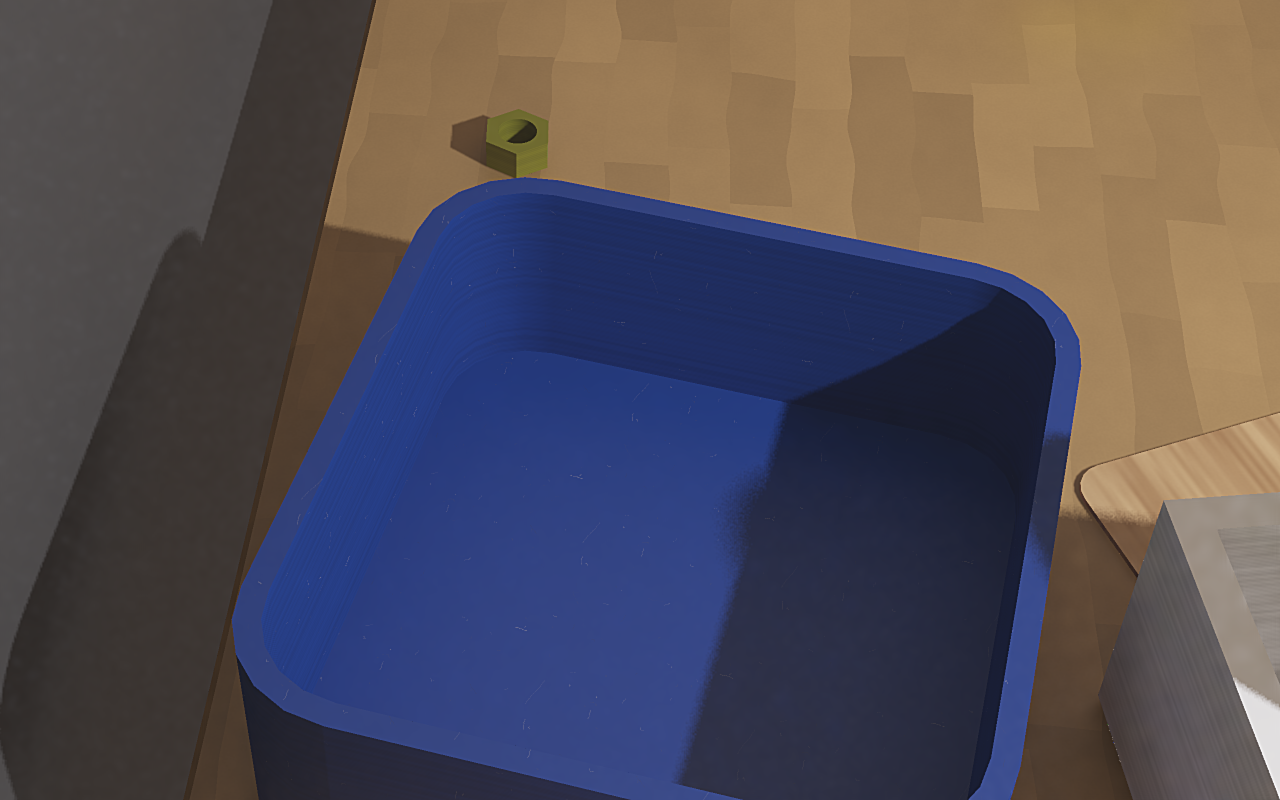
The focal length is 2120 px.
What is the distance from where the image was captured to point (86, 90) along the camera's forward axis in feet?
1.787

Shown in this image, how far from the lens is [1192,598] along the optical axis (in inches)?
18.43

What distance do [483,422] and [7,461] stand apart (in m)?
0.139

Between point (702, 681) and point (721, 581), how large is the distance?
0.107ft

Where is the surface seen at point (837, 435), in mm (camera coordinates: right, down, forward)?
(55, 10, 592)

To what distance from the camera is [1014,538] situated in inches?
21.80

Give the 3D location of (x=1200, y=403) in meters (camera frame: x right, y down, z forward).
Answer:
(0.161, 0.001, 0.611)

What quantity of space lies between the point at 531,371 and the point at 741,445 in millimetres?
65

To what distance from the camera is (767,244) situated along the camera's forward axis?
560 mm

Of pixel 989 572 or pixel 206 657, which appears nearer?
pixel 989 572

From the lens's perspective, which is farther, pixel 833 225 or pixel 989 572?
pixel 833 225

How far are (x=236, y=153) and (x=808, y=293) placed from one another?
25.8 centimetres

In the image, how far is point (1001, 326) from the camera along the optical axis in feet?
1.828

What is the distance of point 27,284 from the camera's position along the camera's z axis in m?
0.505

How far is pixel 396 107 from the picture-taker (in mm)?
689

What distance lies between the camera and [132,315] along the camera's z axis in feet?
1.995

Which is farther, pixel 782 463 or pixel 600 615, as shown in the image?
pixel 782 463

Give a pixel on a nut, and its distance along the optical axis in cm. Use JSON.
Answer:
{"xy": [517, 143], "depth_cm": 67.8}
